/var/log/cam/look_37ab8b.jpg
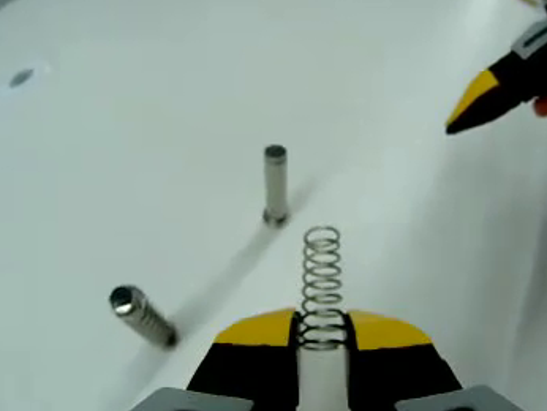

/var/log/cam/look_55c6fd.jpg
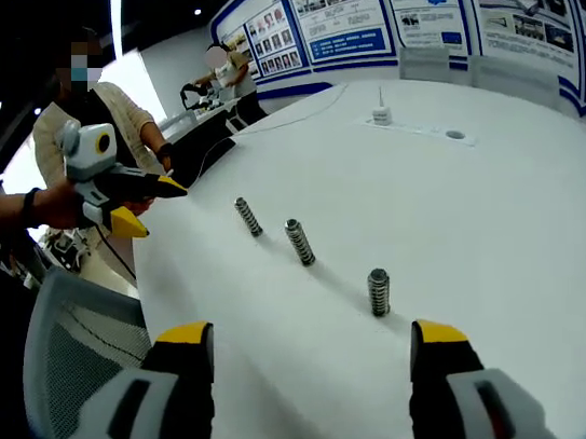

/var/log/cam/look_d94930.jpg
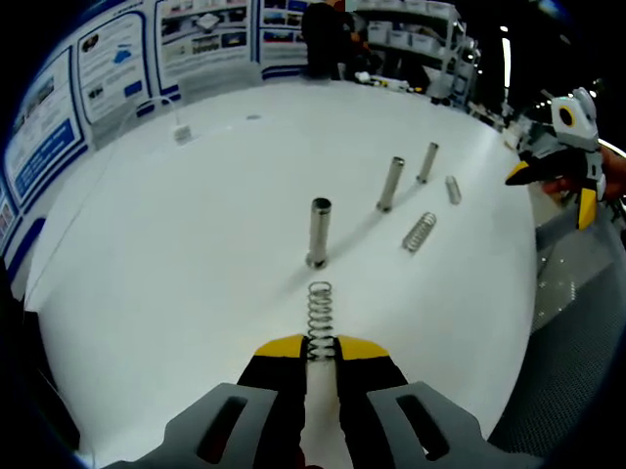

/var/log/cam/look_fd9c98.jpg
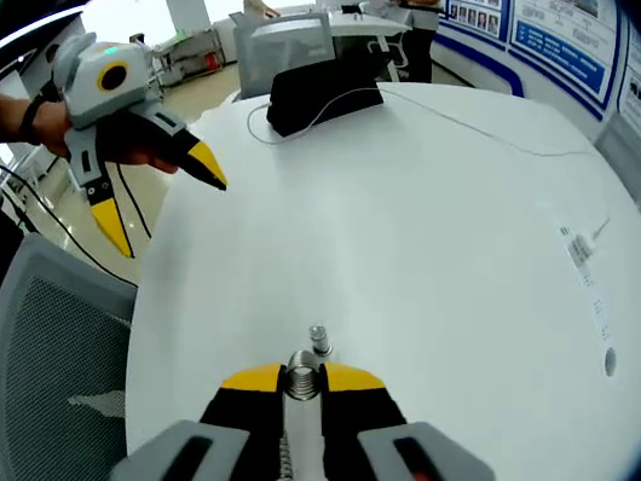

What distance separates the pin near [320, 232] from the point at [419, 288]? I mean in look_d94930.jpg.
0.093 metres

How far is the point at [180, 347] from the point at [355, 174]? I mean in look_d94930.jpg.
0.254 metres

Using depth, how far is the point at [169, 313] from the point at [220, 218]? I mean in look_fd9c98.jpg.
0.134 metres

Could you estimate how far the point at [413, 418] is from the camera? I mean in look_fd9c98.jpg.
0.163 metres

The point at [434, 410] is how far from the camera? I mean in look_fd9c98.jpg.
0.164 metres

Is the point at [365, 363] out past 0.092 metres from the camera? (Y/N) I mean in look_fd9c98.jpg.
Y

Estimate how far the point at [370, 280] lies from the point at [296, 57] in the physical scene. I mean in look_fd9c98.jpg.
1.134 metres

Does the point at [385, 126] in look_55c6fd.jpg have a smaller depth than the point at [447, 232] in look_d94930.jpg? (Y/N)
N

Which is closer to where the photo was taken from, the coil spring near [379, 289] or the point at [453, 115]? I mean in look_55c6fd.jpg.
The coil spring near [379, 289]

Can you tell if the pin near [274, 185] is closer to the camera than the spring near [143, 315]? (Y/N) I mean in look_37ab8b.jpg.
N

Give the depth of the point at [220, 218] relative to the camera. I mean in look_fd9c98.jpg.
0.302 metres

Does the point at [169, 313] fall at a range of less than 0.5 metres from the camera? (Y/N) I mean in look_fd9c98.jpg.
Y

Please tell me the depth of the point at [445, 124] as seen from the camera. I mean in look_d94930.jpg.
0.550 metres

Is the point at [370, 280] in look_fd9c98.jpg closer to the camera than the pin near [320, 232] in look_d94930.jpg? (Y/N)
N

